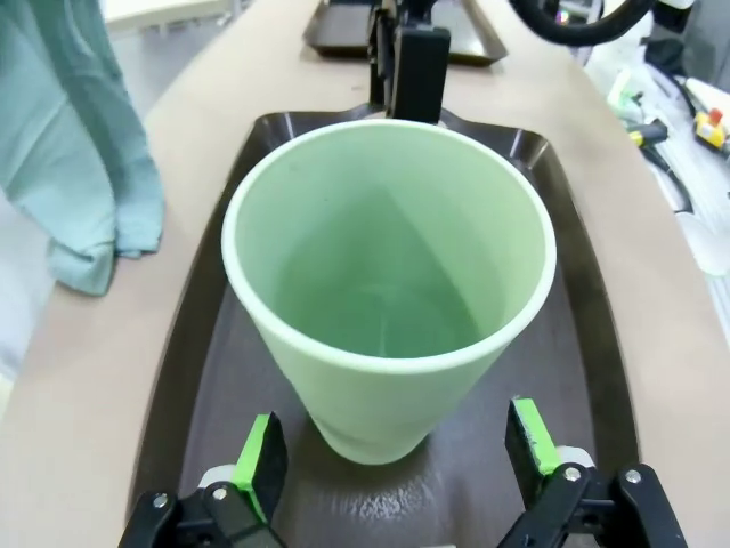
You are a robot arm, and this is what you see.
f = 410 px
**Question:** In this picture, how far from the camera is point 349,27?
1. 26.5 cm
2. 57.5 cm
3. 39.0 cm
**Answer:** 2

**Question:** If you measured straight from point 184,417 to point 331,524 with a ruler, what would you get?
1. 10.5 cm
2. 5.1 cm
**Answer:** 1

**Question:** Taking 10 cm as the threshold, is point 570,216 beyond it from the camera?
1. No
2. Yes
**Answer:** 2

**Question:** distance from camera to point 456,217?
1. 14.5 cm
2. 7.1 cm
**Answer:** 1

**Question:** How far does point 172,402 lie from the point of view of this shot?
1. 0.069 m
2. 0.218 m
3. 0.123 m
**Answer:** 2

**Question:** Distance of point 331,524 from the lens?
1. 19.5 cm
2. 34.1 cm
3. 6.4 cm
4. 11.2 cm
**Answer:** 1

